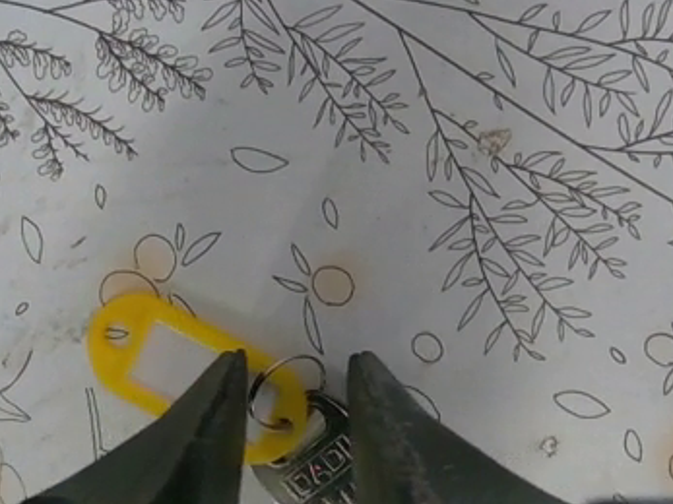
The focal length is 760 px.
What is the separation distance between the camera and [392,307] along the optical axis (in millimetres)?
152

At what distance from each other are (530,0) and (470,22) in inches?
0.47

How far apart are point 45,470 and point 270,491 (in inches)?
1.93

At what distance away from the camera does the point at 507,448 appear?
5.95 inches

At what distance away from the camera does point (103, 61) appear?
154 mm

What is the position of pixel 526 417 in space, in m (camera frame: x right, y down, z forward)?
(0.037, 0.033, 0.151)

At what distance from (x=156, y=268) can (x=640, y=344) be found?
0.097 metres

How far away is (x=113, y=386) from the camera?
155 mm

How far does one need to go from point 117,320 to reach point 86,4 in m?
0.065

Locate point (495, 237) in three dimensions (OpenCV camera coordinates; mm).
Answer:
(31, -3, 150)

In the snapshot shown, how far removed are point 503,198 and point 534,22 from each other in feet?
0.112

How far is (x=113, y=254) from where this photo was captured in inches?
6.10

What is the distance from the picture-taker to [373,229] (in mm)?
151

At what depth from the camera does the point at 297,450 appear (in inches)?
5.98

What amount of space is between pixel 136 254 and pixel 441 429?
80 millimetres

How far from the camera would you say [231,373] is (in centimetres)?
12.9

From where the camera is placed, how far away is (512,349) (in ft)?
0.493

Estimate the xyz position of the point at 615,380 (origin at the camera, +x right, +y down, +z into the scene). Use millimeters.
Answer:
(54, 25, 149)
